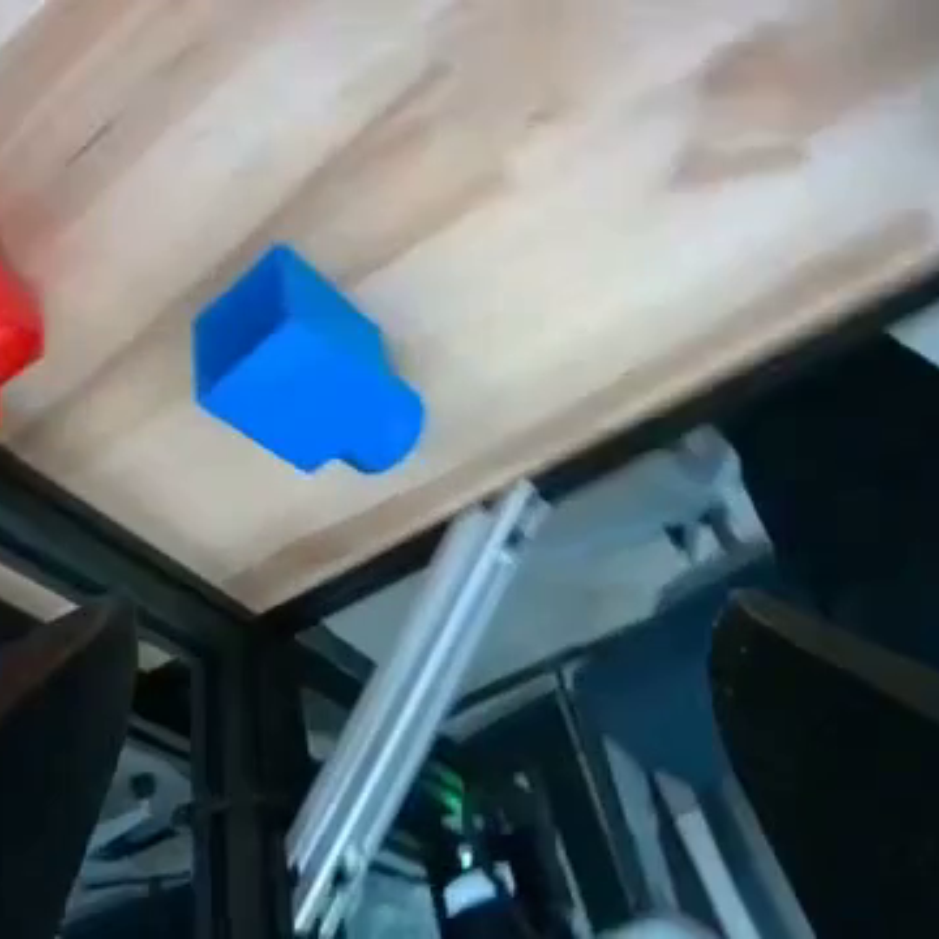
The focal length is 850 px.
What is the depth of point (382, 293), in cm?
21.6
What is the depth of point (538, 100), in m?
0.184
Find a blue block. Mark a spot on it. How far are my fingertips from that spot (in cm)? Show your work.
Where the fingertips would meet: pixel (422, 625), depth: about 11.0 cm
Blue block: pixel (303, 400), depth: about 19.8 cm
Ahead = object depth - fingertip depth = 19.8 - 11.0 = 8.8 cm
Right of the fingertips: about -1.9 cm
Down from the fingertips: about -3.7 cm
Distance = sqrt(ahead^2 + right^2 + down^2) = sqrt(8.8^2 + (-1.9)^2 + (-3.7)^2) = 9.7 cm
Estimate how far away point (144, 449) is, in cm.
24.4
